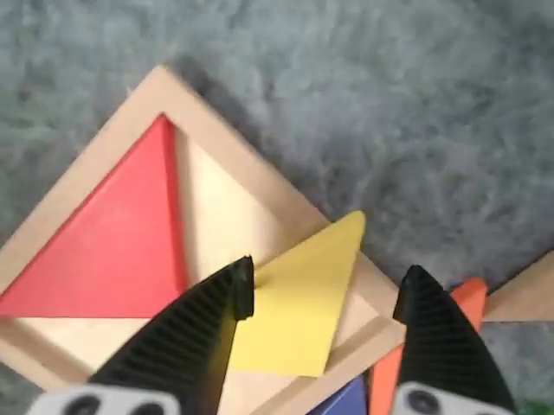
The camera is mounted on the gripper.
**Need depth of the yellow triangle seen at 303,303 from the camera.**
Around 0.13 metres

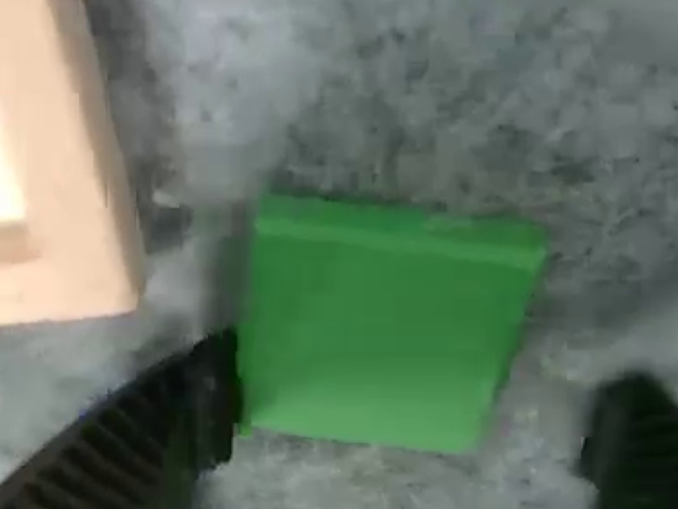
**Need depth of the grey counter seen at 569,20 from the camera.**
Around 0.09 metres

